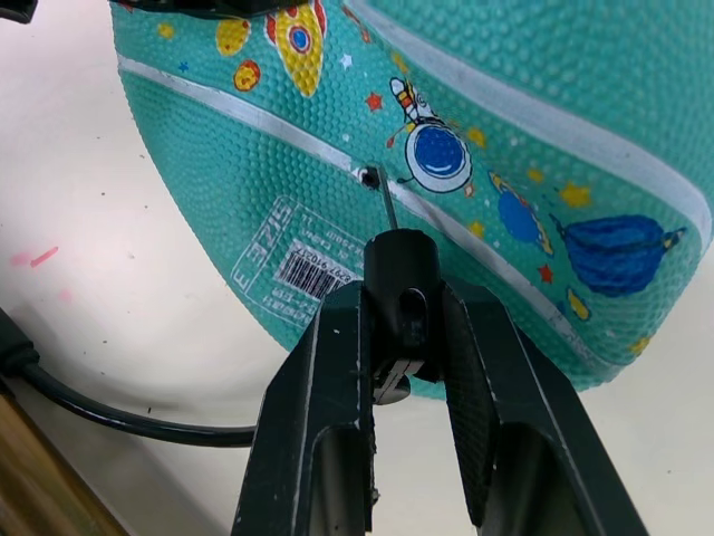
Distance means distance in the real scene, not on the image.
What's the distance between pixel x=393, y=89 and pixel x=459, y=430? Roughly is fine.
9 centimetres
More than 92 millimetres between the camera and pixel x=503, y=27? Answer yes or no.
No
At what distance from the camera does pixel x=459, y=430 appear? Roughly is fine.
8 centimetres
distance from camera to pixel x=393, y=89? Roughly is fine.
12 centimetres
